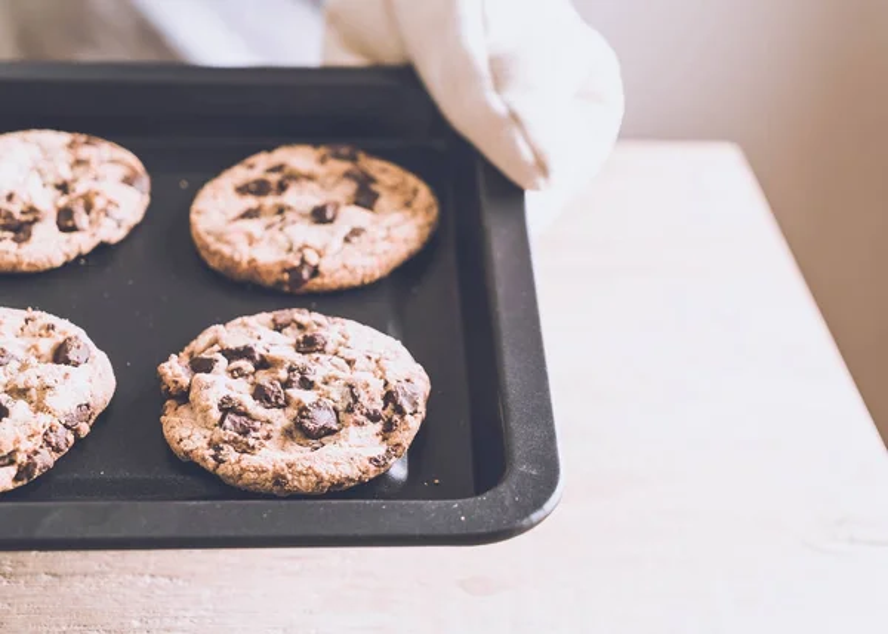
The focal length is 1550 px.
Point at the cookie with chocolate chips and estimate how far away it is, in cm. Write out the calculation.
Position in the image: (292, 403)
Opposite edges: (167, 403), (425, 403)
Apparent size = 425 - 167 = 258 px
True size ≈ 8.2 cm
Depth = focal length * true size / apparent size = 1550 * 8.2 / 258 = 49.3 cm
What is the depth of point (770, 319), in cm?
60.7
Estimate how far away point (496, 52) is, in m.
0.552
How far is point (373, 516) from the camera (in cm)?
44.0
